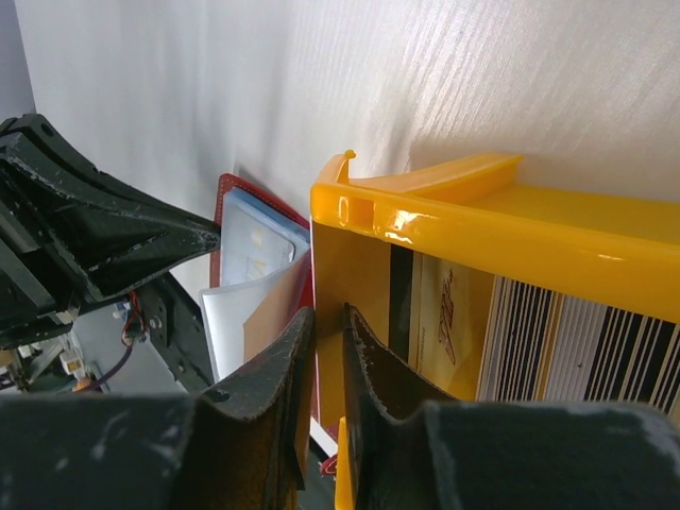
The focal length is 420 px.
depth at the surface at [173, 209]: 0.254 m
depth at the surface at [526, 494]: 0.029 m
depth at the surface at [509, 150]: 0.144 m
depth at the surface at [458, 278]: 0.150 m
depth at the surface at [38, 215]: 0.214 m
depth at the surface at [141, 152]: 0.352 m
